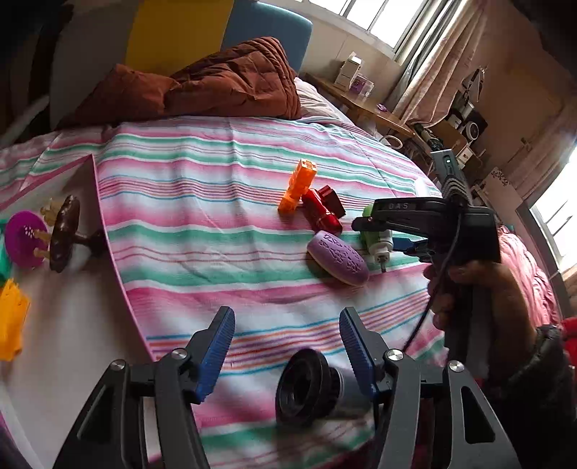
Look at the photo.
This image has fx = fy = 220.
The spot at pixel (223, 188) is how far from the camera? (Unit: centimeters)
25.0 cm.
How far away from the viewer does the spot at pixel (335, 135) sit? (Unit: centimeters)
47.8 cm.
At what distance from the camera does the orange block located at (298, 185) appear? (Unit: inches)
9.9 in.
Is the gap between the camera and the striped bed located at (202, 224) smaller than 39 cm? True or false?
True.
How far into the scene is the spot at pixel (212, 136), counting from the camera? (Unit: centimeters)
30.5 cm.
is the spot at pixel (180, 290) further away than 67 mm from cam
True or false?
True.
